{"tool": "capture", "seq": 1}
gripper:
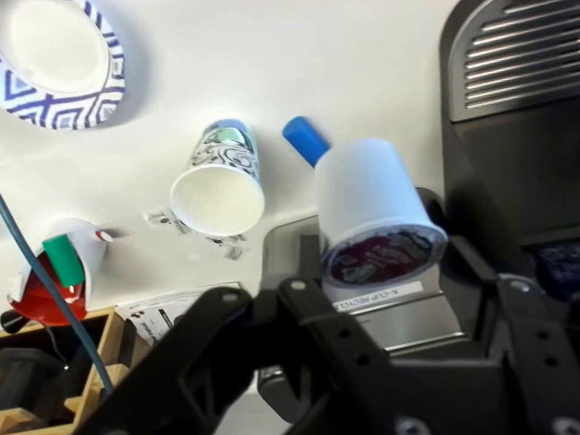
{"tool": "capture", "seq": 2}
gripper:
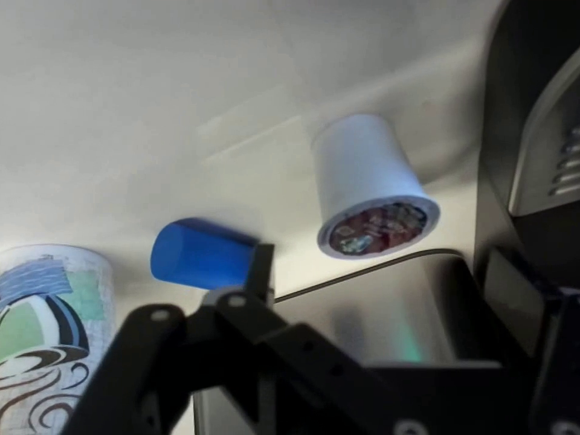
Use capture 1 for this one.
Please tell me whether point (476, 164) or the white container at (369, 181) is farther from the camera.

point (476, 164)

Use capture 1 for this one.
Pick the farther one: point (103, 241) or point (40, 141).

point (103, 241)

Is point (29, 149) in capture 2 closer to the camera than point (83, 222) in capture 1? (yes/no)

yes

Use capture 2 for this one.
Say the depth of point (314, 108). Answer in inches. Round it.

7 inches

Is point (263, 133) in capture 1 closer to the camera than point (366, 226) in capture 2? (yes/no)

no

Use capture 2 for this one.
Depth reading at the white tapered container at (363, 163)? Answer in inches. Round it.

6 inches

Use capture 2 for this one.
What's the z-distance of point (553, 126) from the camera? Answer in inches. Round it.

5 inches

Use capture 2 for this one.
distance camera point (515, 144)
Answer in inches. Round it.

6 inches

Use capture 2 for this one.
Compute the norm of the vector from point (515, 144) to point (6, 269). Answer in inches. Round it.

9 inches

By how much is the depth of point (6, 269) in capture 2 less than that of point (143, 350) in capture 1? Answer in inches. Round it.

21 inches

